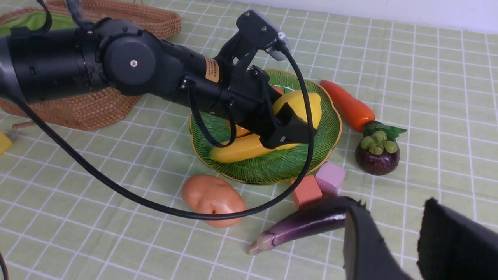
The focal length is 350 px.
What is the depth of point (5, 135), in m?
0.610
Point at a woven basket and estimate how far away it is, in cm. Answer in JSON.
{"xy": [87, 112], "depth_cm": 59.1}
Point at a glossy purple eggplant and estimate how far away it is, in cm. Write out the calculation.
Pixel: (317, 219)
Edge pixels: (299, 210), (307, 236)
Apparent size = √((307 − 299)² + (236 − 210)²) = 27 px
Real size ≈ 3.6 cm
Distance = focal length × real size / apparent size = 350 × 3.6 / 27 = 46.7 cm
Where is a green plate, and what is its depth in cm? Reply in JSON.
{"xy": [274, 168], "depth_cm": 56.7}
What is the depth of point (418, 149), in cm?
58.4
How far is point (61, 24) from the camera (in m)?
0.658
